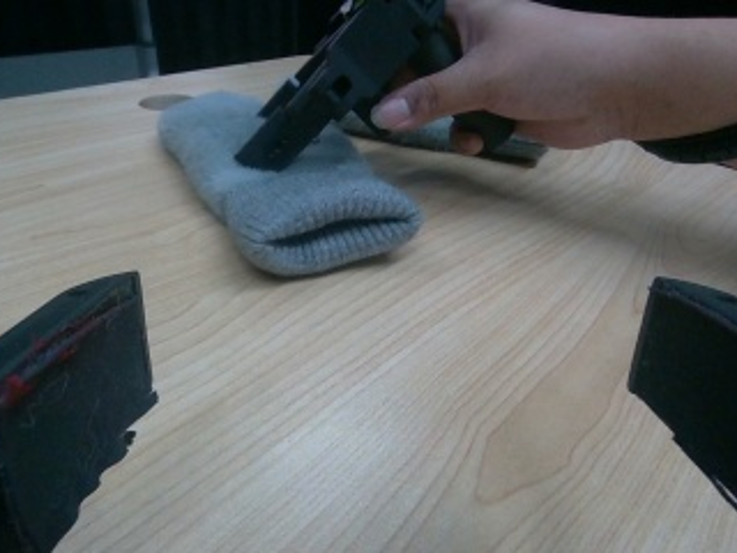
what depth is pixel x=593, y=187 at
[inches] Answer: I'd say 13.2 in.
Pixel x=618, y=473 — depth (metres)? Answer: About 0.154 m.
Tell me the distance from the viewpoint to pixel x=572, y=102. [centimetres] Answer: Pixel x=572, y=102 sits about 24.5 cm away.
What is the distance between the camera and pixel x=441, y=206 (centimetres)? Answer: 29.5 cm, roughly.
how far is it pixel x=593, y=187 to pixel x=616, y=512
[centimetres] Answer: 24.3 cm or so.
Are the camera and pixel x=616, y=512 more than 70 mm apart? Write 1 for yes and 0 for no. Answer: 1
